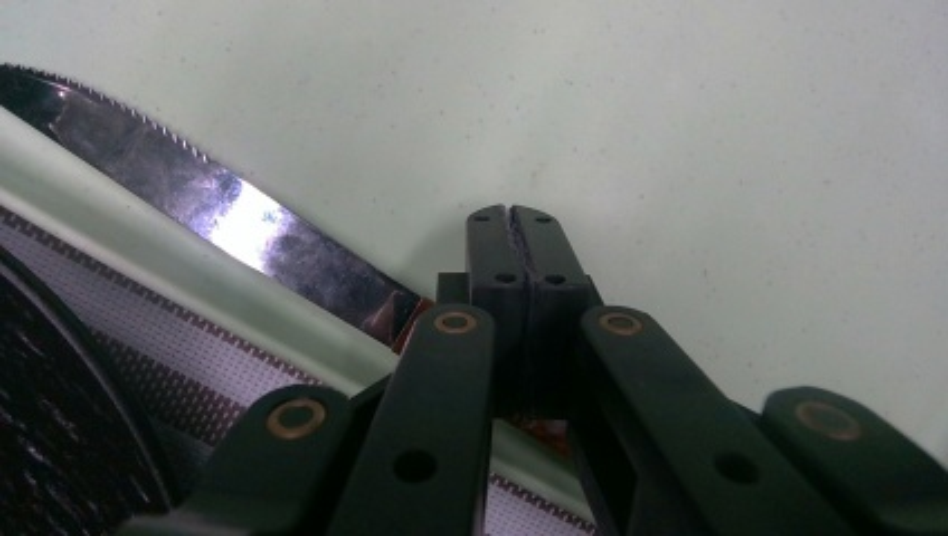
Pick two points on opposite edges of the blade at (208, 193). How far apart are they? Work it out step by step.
Actual size ≈ 1.5 cm
Edge pixels: (187, 226), (225, 168)
Size in pixels = sqrt((225 - 187)^2 + (226 - 168)^2) = 69 px
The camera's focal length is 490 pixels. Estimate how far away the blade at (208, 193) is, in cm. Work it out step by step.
Depth = focal length * actual size / size in pixels = 490 * 1.5 / 69 = 10.7 cm
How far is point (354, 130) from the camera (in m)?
0.11
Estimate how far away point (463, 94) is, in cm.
10.8
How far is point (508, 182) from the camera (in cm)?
11.0
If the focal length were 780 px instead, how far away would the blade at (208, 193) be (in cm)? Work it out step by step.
Depth = focal length * actual size / size in pixels = 780 * 1.5 / 69 = 17.0 cm
